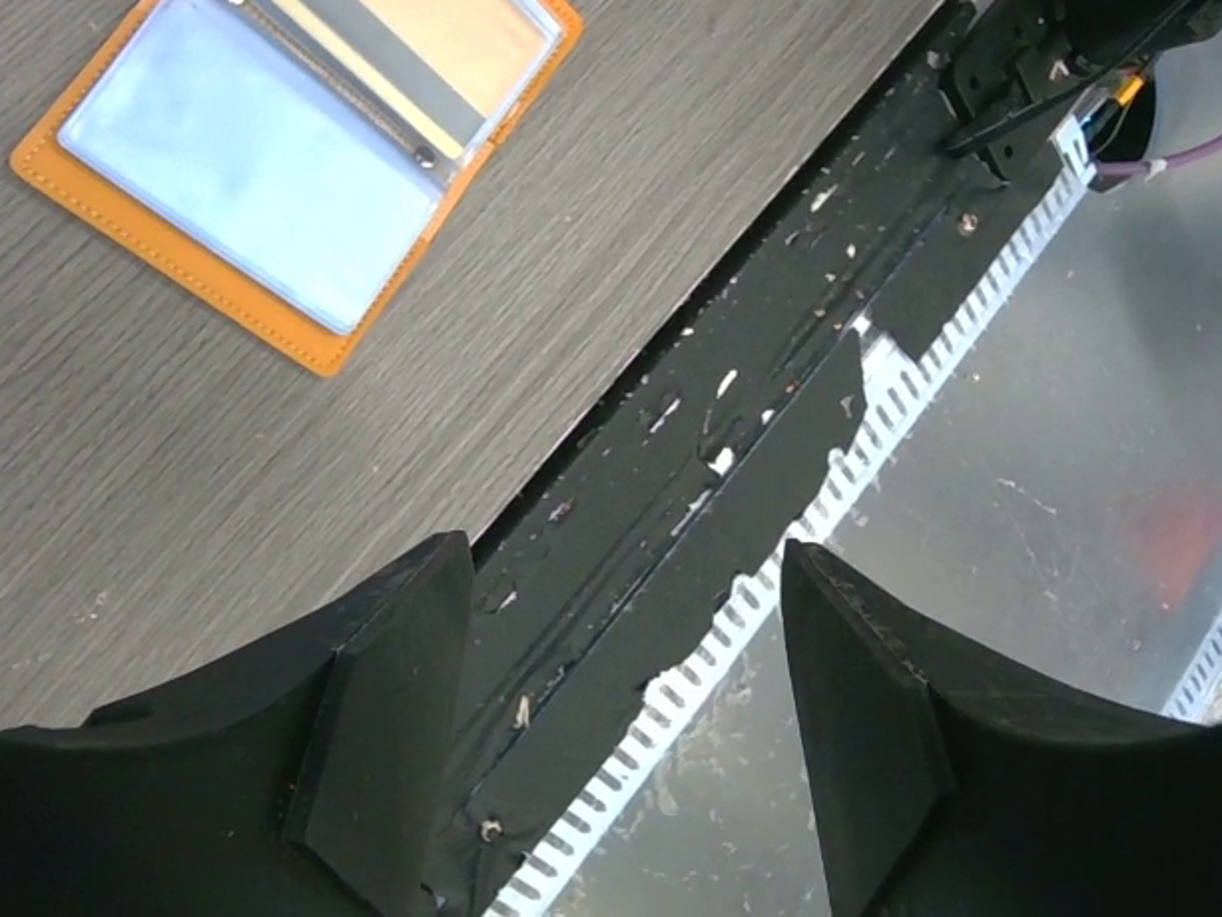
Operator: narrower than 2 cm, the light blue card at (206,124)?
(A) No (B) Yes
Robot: A
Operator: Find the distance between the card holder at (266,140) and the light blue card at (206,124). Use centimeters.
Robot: 1.7 cm.
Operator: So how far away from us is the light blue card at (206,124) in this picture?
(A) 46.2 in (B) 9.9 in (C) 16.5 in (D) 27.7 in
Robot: B
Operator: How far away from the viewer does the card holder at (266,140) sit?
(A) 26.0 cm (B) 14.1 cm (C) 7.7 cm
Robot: A
